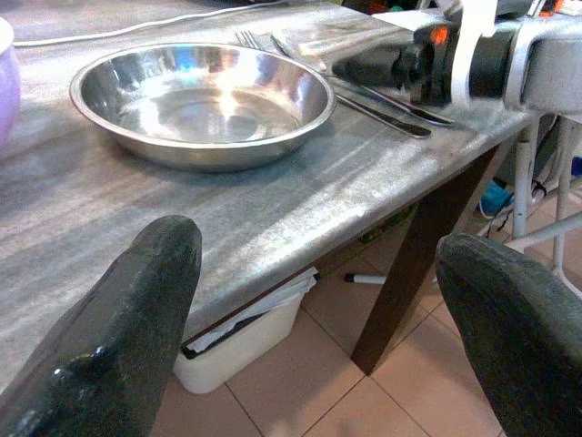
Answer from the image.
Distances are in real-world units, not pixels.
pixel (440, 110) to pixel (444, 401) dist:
74.4 cm
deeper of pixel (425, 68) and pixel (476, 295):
pixel (425, 68)
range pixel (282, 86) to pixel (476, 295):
23.3 cm
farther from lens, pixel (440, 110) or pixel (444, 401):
pixel (444, 401)
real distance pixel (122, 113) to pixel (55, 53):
14.5 cm
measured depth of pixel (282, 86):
27.7 cm
